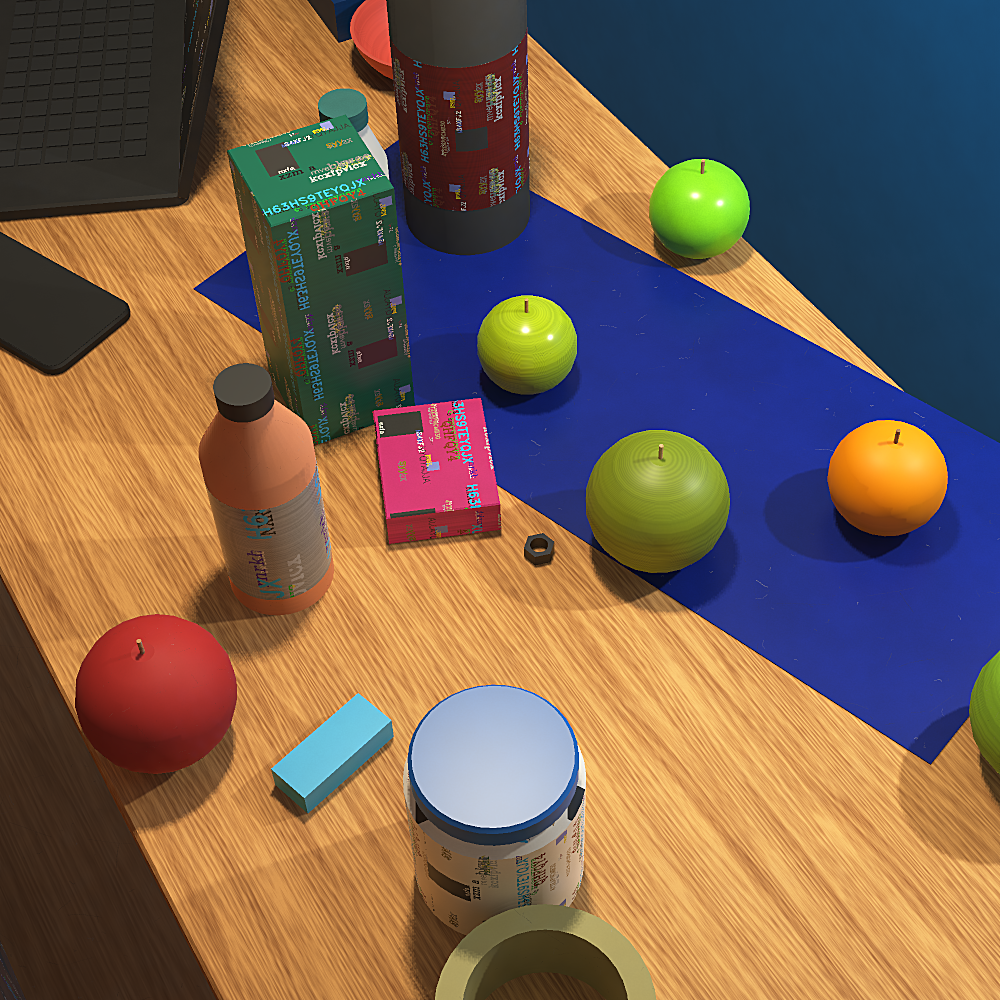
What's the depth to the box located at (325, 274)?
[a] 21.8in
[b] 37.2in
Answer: b
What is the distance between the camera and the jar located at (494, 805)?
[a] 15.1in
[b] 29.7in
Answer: b
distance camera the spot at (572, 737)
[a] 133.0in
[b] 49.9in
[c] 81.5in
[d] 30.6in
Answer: d
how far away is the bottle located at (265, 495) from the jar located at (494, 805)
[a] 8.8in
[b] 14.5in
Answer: a
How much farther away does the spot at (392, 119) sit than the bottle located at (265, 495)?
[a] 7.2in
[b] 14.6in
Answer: b
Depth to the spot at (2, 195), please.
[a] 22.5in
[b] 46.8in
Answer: b
